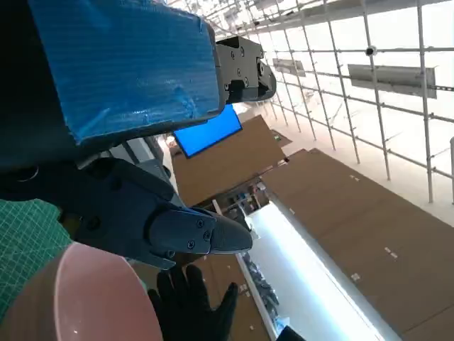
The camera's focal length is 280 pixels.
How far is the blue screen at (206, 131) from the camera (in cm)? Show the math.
True size ≈ 34.5 cm
Endpoints: (180, 145), (237, 116)
Size in pixels = √((237 - 180)² + (145 - 116)²) = 64 px
Distance from the camera = focal length × true size / size in pixels = 280 × 34.5 / 64 = 150.9 cm
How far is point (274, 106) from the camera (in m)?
5.580
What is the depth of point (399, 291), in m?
1.839
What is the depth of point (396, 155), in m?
3.127
